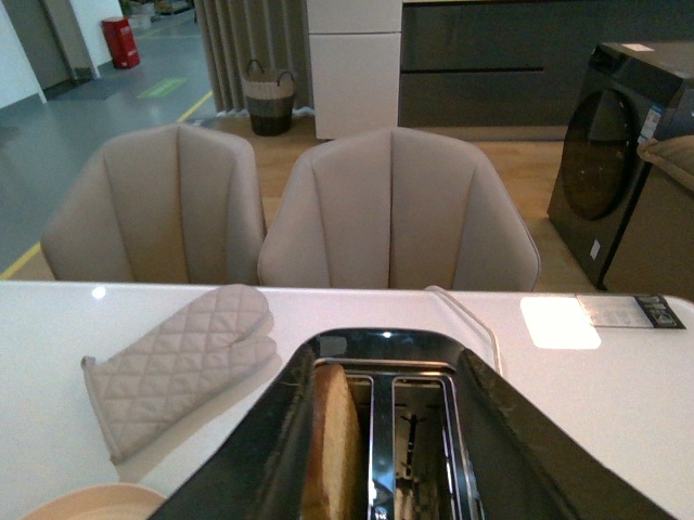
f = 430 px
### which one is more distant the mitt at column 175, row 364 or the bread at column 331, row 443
The mitt

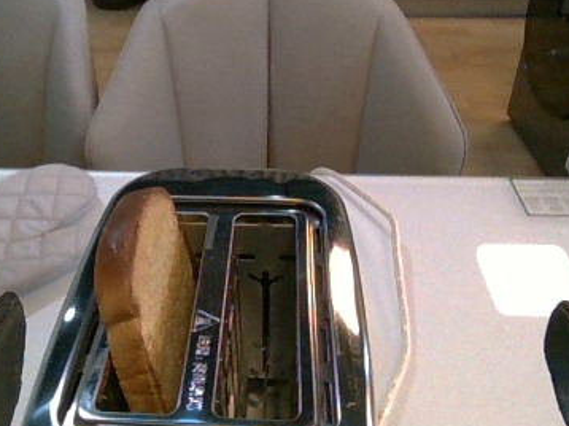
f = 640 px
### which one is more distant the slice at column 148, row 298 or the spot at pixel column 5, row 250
The spot at pixel column 5, row 250

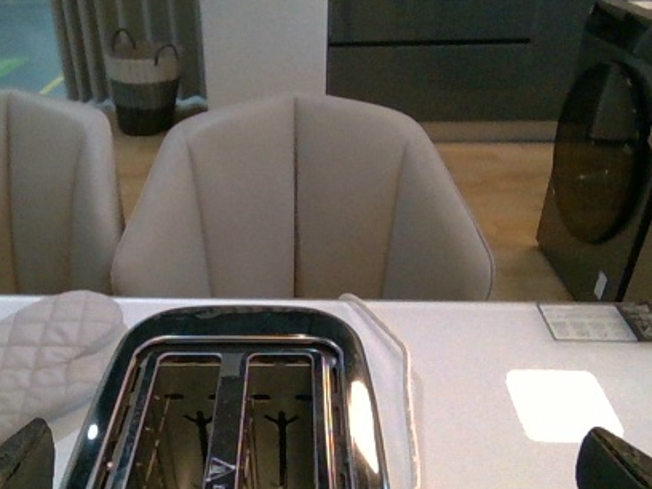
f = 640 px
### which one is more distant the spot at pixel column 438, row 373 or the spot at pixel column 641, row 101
The spot at pixel column 641, row 101

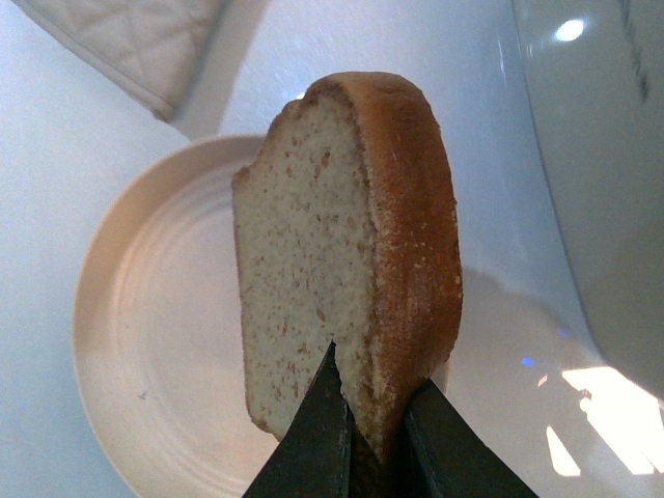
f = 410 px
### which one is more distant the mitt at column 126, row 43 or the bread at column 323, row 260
The mitt

